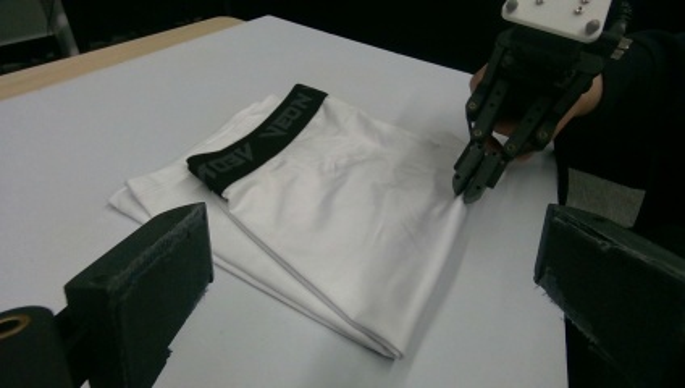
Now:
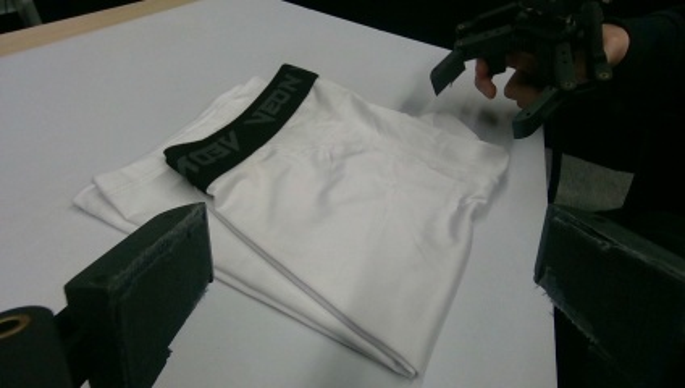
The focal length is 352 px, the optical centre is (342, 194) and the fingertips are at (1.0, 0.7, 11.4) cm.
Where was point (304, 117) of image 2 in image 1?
[313, 131]
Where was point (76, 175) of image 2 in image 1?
[112, 178]
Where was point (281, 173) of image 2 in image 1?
[290, 181]
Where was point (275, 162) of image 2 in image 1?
[285, 171]
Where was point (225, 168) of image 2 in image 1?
[239, 176]
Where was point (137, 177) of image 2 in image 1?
[163, 181]
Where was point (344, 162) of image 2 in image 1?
[347, 172]
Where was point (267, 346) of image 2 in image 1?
[271, 333]
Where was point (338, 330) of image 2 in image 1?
[332, 320]
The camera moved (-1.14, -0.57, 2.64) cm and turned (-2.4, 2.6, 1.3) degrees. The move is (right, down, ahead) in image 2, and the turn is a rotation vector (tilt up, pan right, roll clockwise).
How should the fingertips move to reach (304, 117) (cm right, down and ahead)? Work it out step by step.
Match in image 1: (313, 131)
Lens distortion: small
Without the rotation = (313, 131) rotated by (2.4, -2.6, -1.3) degrees = (295, 116)
Parallax in x = 295 − 304 = -9 px, too small to triangulate
Depth ≈ 30.5 cm
Right of the camera = (x − centre x) × depth ÷ focal length = (304 − 342) × 30.5 ÷ 352 = -3.3 cm
Down from the camera = (y − centre y) × depth ÷ focal length = (117 − 194) × 30.5 ÷ 352 = -6.7 cm
From the fingertips = (right, down, depth) − fingertips = (-3.3, -6.7, 30.5) − (1.0, 0.7, 11.4) = (-4.3, -7.4, 19.1) cm
Between the fingers? no
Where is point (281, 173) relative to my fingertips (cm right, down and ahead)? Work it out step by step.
Match in image 1: (290, 181)
Lens distortion: small
Without the rotation = (290, 181) rotated by (2.4, -2.6, -1.3) degrees = (273, 167)
Parallax in x = 273 − 281 = -8 px, too small to triangulate
Depth ≈ 25.7 cm
Right of the camera = (x − centre x) × depth ÷ focal length = (281 − 342) × 25.7 ÷ 352 = -4.5 cm
Down from the camera = (y − centre y) × depth ÷ focal length = (173 − 194) × 25.7 ÷ 352 = -1.5 cm
From the fingertips = (right, down, depth) − fingertips = (-4.5, -1.5, 25.7) − (1.0, 0.7, 11.4) = (-5.5, -2.2, 14.3) cm
Between the fingers? no
